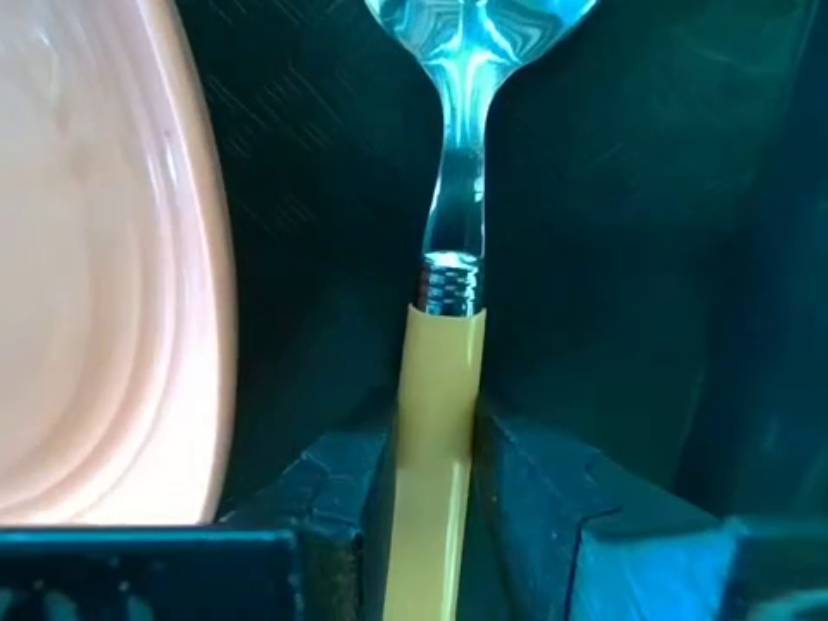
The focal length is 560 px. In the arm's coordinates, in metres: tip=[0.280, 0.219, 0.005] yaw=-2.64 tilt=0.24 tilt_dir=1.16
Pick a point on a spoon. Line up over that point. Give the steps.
Spoon: pixel (471, 40)
Going straight down, the gripper lands at: (439, 406)
Gap right in the picture ≈ 0.001 m
Gap up in the picture ≈ 0.064 m
Picture right, in the arm's axes = (cos(yaw), sin(yaw)) = (cos(-2.64), sin(-2.64)) = (-0.877, -0.481)
Picture up, in the arm's axes = (-sin(yaw), cos(yaw)) = (0.481, -0.877)
Move = gap right × picture right + gap up × picture up = 0.001 × (-0.877, -0.481) + 0.064 × (0.481, -0.877) = (0.030, -0.057) m
Target = tip + move = (0.280, 0.219) + (0.030, -0.057) = (0.310, 0.162) m
Length of the move = √(0.030² + (-0.057)²) = 0.064 m
Lined up before the move (within 0.02 m)? 0.064 ≥ 0.02, so no
